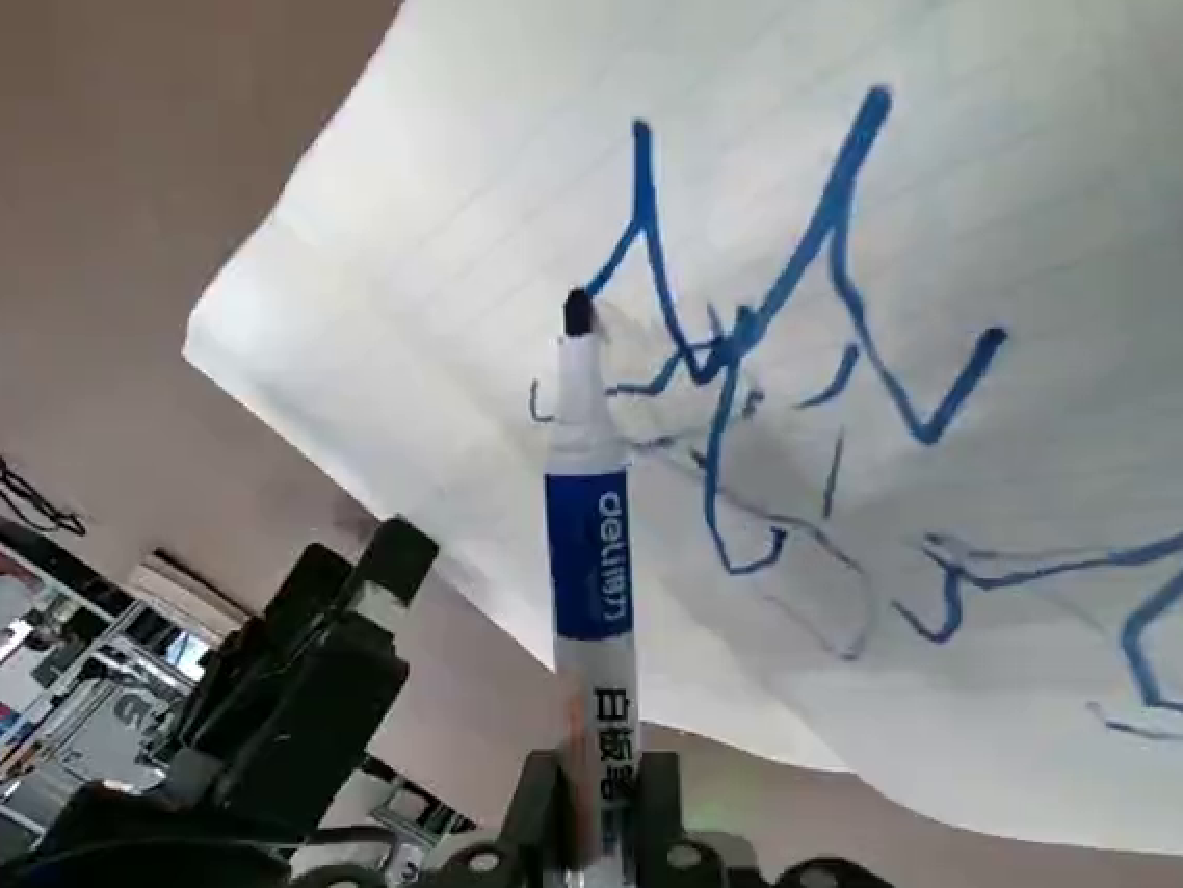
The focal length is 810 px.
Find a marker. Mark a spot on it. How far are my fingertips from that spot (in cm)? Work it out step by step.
Where the fingertips would meet: pixel (609, 784), depth ≈ 15.6 cm
Marker: pixel (589, 452), depth ≈ 12.7 cm
Ahead = object depth − fingertip depth = 12.7 − 15.6 = -2.9 cm
Right of the fingertips ≈ -0.2 cm
Down from the fingertips ≈ -6.3 cm
Distance = √(ahead² + right² + down²) = √((-2.9)² + (-0.2)² + (-6.3)²) = 6.9 cm
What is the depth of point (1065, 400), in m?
0.104
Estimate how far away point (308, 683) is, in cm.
23.1
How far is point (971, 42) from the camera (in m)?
0.078
